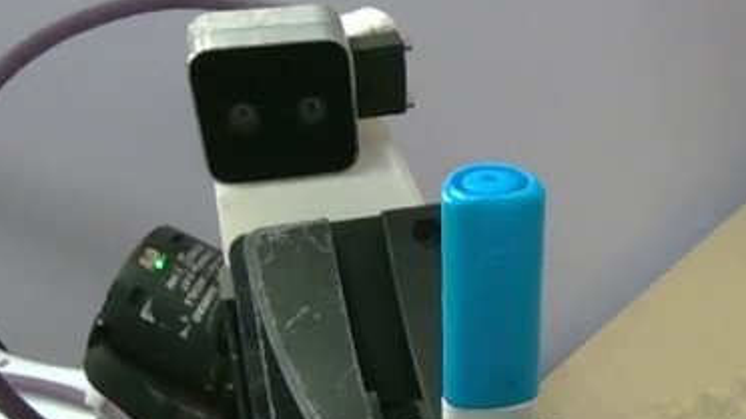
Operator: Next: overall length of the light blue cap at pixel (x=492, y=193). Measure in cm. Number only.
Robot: 3.1
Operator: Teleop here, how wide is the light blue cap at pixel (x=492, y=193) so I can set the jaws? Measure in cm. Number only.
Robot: 1.2
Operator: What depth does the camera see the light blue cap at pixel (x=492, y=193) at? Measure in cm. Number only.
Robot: 10.0
